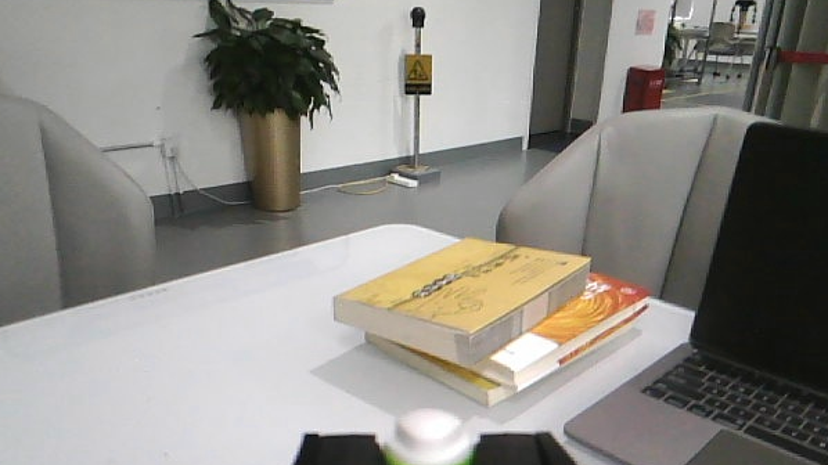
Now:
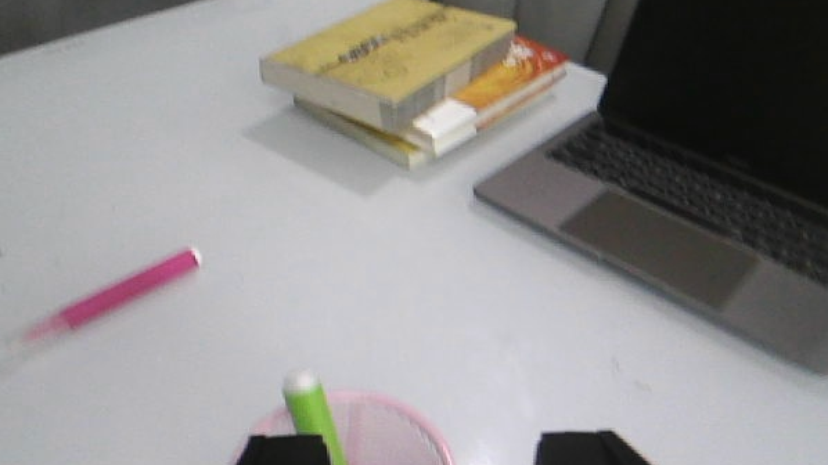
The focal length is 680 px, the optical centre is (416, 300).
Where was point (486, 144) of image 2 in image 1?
[572, 380]
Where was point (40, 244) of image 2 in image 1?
out of view
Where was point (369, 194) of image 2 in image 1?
hidden
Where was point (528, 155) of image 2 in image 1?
[621, 391]
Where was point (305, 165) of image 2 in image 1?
[375, 404]
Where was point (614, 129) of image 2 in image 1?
[714, 364]
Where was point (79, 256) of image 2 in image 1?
out of view
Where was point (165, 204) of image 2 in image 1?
[221, 448]
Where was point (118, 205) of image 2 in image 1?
[170, 450]
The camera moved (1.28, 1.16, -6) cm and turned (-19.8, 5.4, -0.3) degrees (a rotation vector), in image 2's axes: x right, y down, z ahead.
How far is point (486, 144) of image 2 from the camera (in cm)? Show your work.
Match in image 1: (572, 380)
Lens distortion: small
Corrected for the turn = (572, 380) rotated by (19.8, -5.4, 0.3) degrees = (508, 143)
Parallax in x = 508 - 486 = 22 px
Pixels from centre = 508 - 416 = 92 px
Depth = (focal length · move right - pixels from centre · move ahead) / parallax = (680 · 1.28 - 92 · (-6)) / 22 = (870.4 - (-552)) / 22 = 1422.4 / 22 = 64.7 cm
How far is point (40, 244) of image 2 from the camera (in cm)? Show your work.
Match in image 1: out of view, so can't triangulate
Depth ≈ 49.2 cm
